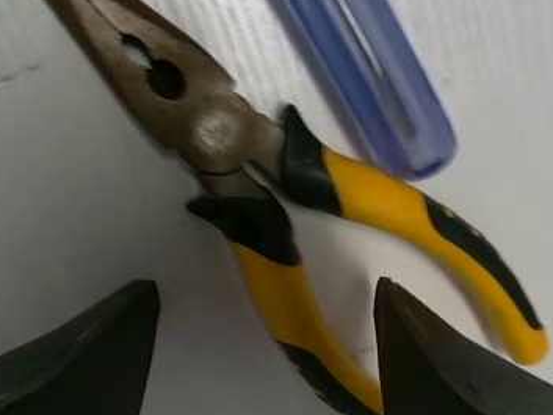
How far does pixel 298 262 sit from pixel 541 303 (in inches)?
3.09

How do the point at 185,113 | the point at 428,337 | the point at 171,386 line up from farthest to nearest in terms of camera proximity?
1. the point at 171,386
2. the point at 185,113
3. the point at 428,337

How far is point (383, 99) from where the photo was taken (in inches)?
5.29

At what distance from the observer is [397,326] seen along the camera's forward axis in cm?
11.9

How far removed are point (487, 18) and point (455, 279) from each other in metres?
0.068

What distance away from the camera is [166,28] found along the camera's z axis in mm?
129

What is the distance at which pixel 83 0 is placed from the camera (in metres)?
0.125

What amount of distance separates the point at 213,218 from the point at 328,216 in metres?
0.031

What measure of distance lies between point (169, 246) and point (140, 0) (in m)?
0.056

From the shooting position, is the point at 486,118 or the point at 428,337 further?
the point at 486,118

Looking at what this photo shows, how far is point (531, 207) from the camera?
167 millimetres

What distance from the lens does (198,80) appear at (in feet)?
0.430

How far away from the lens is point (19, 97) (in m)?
0.134

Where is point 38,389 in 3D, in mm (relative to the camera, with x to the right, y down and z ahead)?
(-32, 24, 82)

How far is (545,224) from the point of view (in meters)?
0.169

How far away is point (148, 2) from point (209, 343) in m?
0.083

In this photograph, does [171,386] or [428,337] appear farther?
[171,386]

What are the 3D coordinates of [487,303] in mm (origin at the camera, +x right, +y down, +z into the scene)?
(56, 25, 159)

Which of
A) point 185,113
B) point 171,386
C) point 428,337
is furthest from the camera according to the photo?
point 171,386

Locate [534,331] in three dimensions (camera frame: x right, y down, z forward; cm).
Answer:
(7.0, 3.3, 16.2)

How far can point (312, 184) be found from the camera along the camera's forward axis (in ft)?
0.457

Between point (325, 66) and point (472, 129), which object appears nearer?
point (325, 66)

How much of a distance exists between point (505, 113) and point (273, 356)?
0.088 meters
